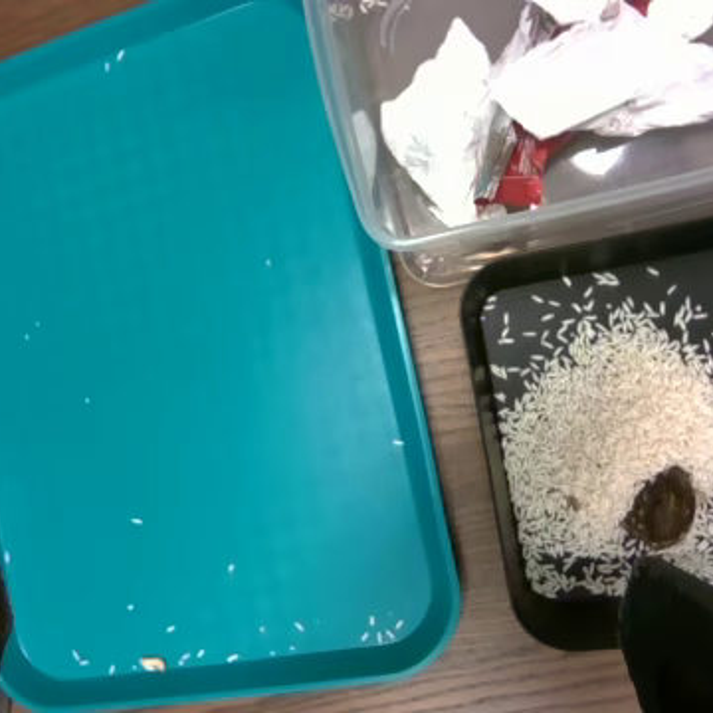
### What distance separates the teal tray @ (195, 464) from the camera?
about 38.7 cm

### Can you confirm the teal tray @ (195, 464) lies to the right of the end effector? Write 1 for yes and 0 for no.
0

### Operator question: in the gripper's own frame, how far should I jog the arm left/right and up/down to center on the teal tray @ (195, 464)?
left: 7.2 cm; down: 15.0 cm

